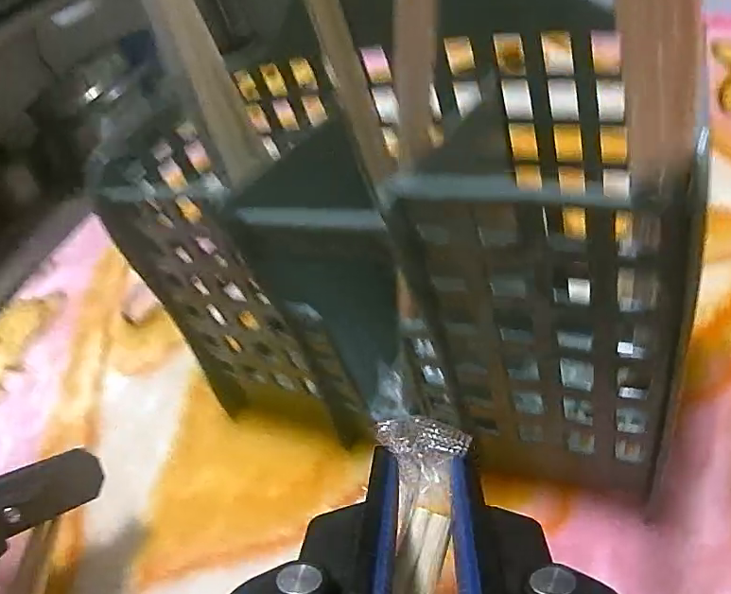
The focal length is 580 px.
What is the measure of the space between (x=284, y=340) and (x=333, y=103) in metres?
0.085

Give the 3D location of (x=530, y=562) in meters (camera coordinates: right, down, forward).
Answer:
(0.026, 0.043, 0.084)

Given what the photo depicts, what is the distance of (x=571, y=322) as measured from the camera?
0.121 m

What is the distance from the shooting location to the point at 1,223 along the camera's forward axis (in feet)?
3.289

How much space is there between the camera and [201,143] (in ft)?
0.689

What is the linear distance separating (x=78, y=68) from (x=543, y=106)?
1.041 meters

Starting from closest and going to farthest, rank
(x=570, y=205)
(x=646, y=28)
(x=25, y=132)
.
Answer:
(x=646, y=28), (x=570, y=205), (x=25, y=132)

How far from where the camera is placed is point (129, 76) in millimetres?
953

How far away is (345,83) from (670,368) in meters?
0.128

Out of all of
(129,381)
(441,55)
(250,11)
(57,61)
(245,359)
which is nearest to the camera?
(441,55)

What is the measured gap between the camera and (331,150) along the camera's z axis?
0.177 m

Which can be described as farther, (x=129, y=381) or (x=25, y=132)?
(x=25, y=132)

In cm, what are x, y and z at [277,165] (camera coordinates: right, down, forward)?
(-2.5, -3.7, 15.9)

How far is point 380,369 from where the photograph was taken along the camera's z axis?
19.5 cm

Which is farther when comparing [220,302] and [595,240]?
[220,302]

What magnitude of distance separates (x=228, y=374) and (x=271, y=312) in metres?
0.062

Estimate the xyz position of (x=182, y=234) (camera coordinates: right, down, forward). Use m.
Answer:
(-0.055, -0.019, 0.170)

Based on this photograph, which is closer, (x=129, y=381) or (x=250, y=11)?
(x=129, y=381)

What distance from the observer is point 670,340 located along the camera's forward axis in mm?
109

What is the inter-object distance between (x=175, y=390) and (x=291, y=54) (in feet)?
0.524

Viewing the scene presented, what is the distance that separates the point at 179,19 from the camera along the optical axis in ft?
0.617

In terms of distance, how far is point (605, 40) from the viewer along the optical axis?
139 mm

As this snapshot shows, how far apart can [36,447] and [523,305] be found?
0.868ft
